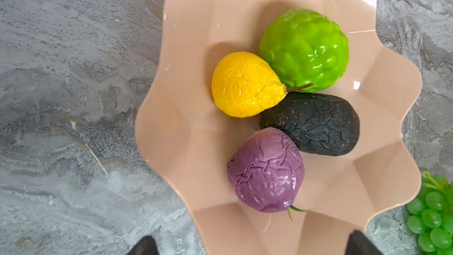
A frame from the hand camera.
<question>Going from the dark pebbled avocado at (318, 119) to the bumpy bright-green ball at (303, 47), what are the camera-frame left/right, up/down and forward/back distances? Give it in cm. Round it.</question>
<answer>2 cm left, 5 cm up, 2 cm back.</answer>
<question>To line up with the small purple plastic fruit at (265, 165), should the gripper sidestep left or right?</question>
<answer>Right.</answer>
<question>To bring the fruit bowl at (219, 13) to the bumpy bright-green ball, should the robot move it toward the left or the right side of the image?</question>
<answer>Right.</answer>
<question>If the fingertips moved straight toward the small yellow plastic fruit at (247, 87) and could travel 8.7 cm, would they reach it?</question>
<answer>No.</answer>
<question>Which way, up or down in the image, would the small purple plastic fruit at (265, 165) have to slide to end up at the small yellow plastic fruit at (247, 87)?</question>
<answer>Up.</answer>
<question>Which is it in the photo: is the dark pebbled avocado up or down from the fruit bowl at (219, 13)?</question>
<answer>Down.</answer>
